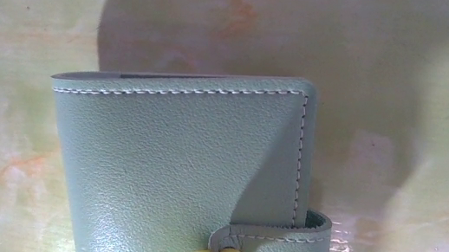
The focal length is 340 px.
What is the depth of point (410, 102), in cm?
9.5
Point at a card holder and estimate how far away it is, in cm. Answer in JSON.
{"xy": [184, 165], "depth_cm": 9.2}
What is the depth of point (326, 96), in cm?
9.8
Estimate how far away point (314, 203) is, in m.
0.11
